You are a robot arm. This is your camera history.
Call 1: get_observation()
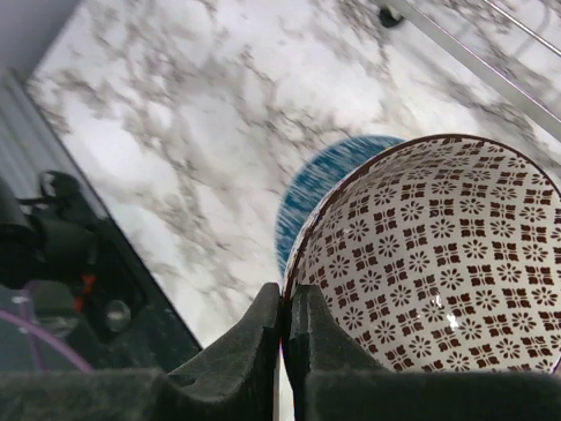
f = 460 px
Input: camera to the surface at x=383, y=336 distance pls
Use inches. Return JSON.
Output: {"result_in": 7.0}
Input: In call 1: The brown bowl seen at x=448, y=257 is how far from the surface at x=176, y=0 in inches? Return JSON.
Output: {"result_in": 16.7}
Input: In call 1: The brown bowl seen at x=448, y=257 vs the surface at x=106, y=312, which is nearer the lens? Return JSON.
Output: {"result": "brown bowl seen at x=448, y=257"}
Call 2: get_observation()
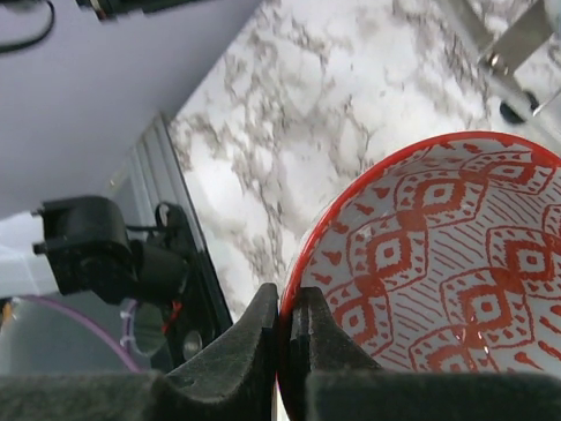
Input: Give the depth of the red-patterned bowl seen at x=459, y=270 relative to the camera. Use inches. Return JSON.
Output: {"result_in": 6.8}
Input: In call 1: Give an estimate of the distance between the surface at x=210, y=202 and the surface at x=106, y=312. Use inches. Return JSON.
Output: {"result_in": 6.2}
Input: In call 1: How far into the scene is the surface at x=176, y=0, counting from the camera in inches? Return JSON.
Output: {"result_in": 19.3}
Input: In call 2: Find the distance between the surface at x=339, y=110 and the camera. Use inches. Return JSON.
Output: {"result_in": 16.7}
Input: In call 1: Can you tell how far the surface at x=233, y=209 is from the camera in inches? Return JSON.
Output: {"result_in": 16.1}
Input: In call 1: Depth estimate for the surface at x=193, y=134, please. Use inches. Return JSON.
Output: {"result_in": 17.6}
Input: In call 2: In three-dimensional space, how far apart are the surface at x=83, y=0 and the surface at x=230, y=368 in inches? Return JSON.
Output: {"result_in": 9.5}
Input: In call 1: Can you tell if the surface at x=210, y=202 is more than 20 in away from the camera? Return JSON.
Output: {"result": false}
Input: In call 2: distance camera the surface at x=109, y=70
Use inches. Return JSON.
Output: {"result_in": 24.8}
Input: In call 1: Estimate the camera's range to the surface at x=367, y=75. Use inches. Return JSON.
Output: {"result_in": 14.5}
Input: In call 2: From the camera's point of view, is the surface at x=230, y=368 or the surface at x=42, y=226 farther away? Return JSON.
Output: {"result": "surface at x=42, y=226"}
